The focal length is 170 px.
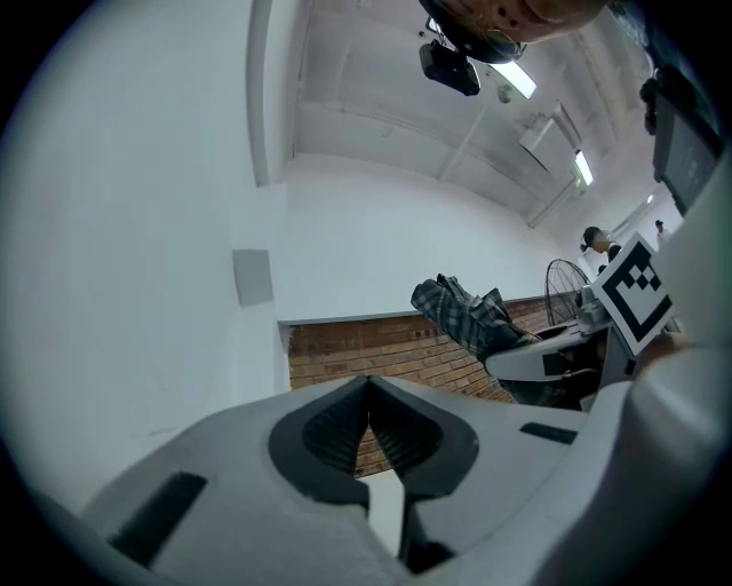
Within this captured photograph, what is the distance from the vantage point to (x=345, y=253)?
0.951 meters

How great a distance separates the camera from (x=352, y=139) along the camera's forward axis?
140.9 cm

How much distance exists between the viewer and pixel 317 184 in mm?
1197

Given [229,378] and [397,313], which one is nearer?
[229,378]

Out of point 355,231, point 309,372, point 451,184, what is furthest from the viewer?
point 451,184

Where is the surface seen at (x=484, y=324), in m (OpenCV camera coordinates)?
(0.124, 0.035, 0.160)

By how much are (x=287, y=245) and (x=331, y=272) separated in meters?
0.293

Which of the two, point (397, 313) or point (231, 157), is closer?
point (231, 157)

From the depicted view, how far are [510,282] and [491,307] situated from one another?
165.3cm

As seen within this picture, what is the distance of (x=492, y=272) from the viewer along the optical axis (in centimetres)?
127.4

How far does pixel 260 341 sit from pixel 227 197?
564 mm

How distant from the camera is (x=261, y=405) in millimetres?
65

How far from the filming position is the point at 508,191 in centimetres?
217.8

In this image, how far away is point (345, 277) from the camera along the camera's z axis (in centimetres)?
88.0

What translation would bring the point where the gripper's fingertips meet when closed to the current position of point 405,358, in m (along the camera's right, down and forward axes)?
(0.211, 0.325, 0.812)

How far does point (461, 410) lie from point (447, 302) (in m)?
0.152

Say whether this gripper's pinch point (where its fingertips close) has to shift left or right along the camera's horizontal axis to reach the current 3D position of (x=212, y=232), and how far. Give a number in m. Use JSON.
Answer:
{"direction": "left", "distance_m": 0.496}

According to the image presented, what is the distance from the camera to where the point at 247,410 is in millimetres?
60

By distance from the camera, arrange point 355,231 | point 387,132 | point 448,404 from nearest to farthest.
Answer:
point 448,404
point 355,231
point 387,132

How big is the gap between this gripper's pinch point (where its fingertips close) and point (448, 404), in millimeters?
52

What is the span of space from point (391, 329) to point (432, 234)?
0.817 m

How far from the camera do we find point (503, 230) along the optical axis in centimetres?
181.8

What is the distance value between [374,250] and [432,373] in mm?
813

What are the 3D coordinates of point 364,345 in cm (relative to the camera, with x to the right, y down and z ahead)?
(-1.3, 28.8, 90.3)

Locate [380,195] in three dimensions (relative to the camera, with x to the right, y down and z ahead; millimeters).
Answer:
(115, -814, 1335)

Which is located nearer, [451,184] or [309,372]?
[309,372]

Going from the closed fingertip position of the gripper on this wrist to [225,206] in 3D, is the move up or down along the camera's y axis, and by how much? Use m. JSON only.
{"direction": "up", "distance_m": 0.366}
